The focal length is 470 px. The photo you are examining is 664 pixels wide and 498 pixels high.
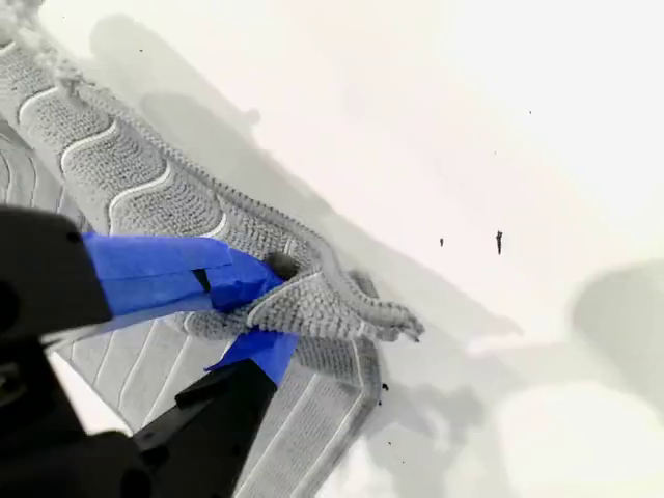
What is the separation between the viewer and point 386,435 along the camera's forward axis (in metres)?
0.21

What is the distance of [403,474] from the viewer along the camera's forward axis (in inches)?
8.44

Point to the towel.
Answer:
(126, 176)
